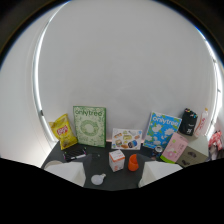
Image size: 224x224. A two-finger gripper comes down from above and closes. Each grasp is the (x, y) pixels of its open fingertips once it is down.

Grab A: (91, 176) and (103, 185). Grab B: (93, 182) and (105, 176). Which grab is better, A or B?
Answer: A

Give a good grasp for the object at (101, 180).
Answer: [[96, 174], [103, 184]]

